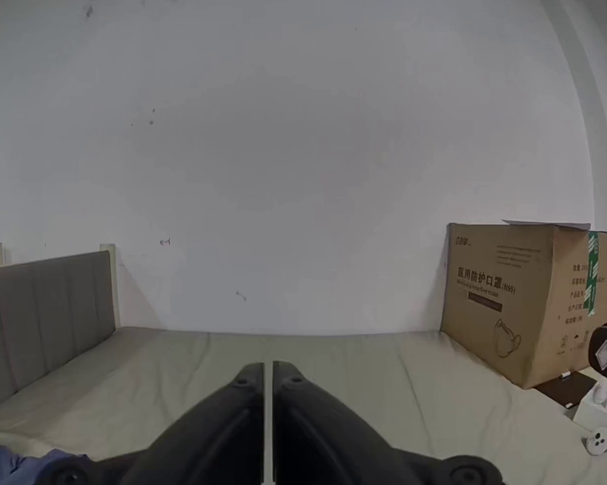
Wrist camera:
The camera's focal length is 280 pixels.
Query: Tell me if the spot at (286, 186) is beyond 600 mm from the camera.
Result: Yes.
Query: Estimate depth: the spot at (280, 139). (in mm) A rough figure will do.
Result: 1119 mm.
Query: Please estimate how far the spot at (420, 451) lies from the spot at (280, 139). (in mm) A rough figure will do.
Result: 1135 mm.
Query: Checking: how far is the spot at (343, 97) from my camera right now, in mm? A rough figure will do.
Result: 1129 mm.
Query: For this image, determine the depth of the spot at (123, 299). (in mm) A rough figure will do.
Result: 1092 mm.
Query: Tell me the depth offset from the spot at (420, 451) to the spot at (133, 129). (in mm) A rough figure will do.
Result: 606 mm.
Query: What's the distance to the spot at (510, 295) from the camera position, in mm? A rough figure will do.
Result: 789 mm.
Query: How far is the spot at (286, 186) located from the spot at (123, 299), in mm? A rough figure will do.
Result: 887 mm.
